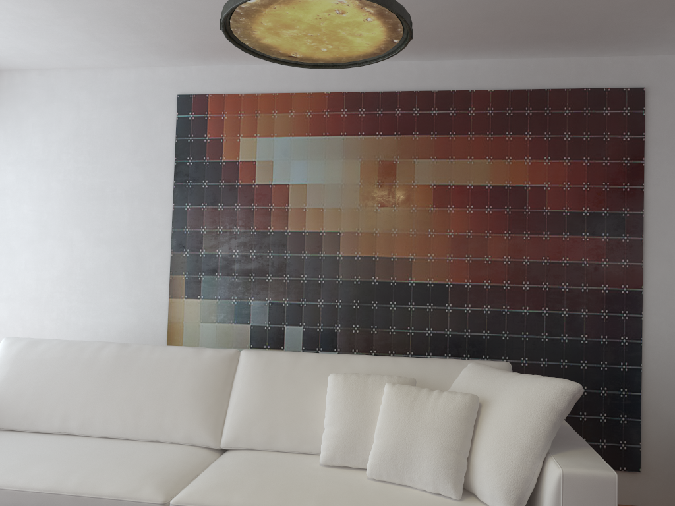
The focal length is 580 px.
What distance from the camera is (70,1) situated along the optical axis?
9.36 ft

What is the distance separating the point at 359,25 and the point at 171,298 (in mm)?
2414

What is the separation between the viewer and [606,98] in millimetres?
3310

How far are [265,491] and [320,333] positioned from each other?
1.40 m

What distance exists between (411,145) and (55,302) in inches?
97.3

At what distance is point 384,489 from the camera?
7.21 ft

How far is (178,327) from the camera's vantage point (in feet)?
11.9

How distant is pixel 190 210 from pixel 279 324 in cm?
90

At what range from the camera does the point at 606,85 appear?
3323mm

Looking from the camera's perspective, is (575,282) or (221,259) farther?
(221,259)

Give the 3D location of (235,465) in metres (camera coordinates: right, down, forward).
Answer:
(-0.42, 0.88, 2.43)

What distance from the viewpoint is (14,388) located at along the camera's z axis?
2851 millimetres

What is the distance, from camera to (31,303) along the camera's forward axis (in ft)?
12.4

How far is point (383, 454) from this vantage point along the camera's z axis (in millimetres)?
2267

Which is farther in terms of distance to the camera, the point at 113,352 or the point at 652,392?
the point at 652,392

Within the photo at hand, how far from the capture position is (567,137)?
3.33 meters

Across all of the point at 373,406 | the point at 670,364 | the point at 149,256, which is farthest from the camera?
the point at 149,256

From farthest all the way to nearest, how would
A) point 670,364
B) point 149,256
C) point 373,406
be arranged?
1. point 149,256
2. point 670,364
3. point 373,406

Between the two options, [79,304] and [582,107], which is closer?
[582,107]

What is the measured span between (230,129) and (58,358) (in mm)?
1648

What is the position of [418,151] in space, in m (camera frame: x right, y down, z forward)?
(0.48, -0.60, 3.45)

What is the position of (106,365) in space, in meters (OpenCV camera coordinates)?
(-1.13, 0.55, 2.87)

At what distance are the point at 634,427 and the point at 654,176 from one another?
55.1 inches
